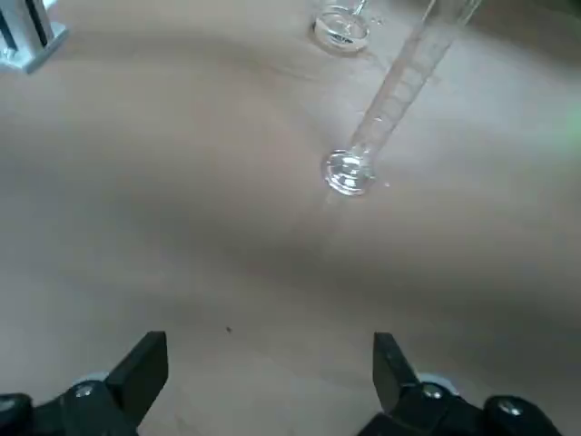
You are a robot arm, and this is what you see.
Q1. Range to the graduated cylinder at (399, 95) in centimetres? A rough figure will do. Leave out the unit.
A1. 30

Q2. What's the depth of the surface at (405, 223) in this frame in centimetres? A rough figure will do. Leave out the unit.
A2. 37

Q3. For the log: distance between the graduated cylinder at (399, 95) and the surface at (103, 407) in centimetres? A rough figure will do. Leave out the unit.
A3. 30

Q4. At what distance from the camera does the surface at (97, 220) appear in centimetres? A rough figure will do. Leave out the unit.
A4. 29

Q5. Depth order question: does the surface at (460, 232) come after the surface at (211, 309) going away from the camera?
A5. Yes

